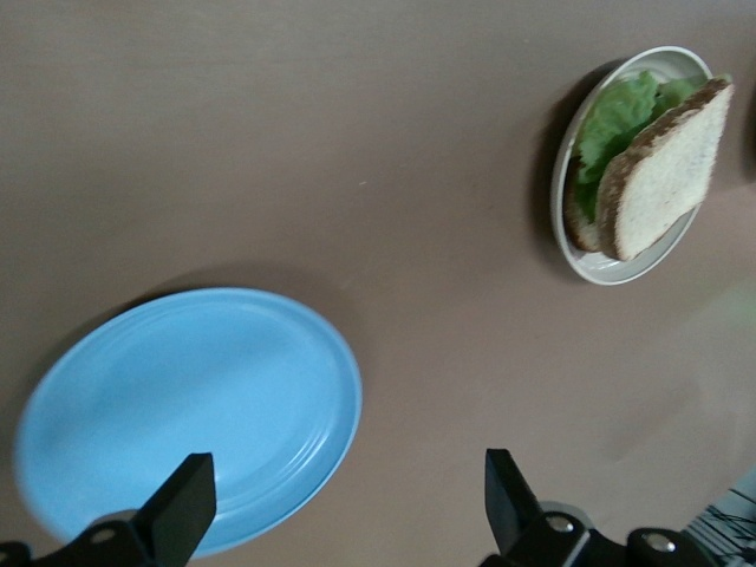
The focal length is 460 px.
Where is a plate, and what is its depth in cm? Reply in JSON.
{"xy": [240, 375], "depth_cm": 30.4}
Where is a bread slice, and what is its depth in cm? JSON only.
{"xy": [657, 180], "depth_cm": 34.3}
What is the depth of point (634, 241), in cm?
36.5
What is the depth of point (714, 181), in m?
0.481
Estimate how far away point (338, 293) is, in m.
0.324
